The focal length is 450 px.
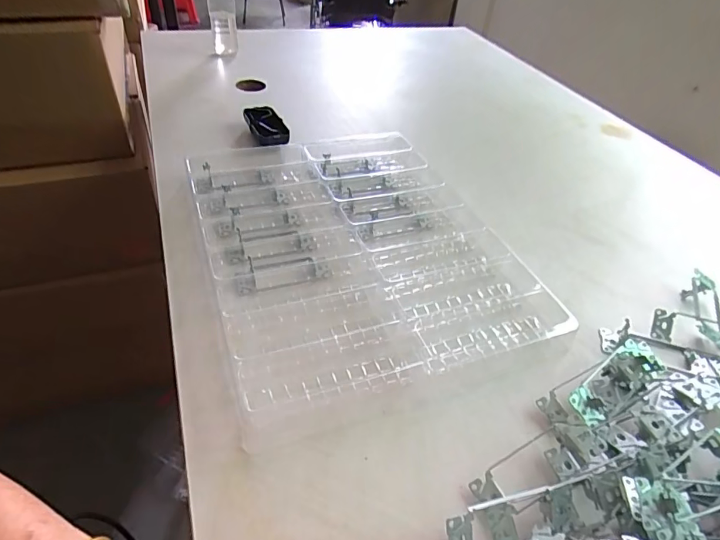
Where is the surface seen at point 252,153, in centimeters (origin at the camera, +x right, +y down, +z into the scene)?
(-15.1, -16.4, 63.2)

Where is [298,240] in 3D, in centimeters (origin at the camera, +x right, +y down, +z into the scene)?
(-7.2, -3.4, 53.1)

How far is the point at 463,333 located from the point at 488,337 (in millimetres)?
26

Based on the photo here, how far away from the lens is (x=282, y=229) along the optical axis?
573 millimetres

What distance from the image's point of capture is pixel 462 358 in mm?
445

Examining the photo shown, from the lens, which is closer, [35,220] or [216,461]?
[216,461]

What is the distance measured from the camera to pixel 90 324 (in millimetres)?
953

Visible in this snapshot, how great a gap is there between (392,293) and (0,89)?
64.3 centimetres

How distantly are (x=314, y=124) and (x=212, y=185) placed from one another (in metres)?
0.644

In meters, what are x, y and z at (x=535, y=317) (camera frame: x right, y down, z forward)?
(0.194, 0.053, 0.496)

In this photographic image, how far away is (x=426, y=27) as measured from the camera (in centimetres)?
108.5

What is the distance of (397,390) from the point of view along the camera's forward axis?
0.414 m

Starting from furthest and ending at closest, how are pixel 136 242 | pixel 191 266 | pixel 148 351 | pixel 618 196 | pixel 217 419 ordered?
1. pixel 148 351
2. pixel 136 242
3. pixel 618 196
4. pixel 191 266
5. pixel 217 419

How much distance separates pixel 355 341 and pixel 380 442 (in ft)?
0.327

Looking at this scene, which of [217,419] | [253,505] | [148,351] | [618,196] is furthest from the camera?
[148,351]

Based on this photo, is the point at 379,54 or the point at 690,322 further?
the point at 379,54

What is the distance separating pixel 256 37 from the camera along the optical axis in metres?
1.036

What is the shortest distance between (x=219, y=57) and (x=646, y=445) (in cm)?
98.1

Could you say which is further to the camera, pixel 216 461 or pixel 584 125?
pixel 584 125

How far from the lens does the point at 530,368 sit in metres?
0.441

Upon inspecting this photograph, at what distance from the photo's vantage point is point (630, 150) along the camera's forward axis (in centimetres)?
78.6

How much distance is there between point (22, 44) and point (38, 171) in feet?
0.641

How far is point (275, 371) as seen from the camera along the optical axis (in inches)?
16.17
